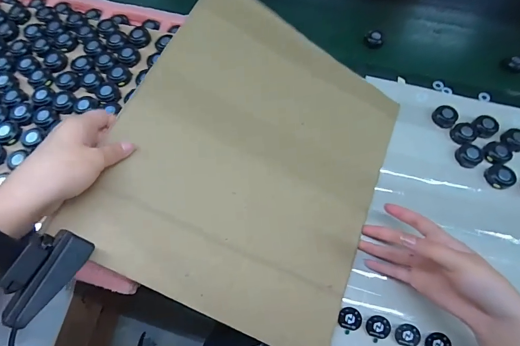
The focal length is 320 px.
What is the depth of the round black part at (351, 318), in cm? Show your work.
Edges: (348, 306), (348, 333)
Real span: about 2.8 cm
Apparent span = 333 - 306 = 27 px
Distance from the camera = focal length * real span / apparent span = 320 * 2.8 / 27 = 33.2 cm
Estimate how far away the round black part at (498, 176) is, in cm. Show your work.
Edges: (483, 176), (516, 176)
Real span: about 4.0 cm
Apparent span = 516 - 483 = 33 px
Distance from the camera = focal length * real span / apparent span = 320 * 4.0 / 33 = 38.8 cm
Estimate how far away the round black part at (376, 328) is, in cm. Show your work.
Edges: (365, 327), (391, 327)
Real span: about 2.7 cm
Apparent span = 391 - 365 = 26 px
Distance from the camera = focal length * real span / apparent span = 320 * 2.7 / 26 = 33.2 cm
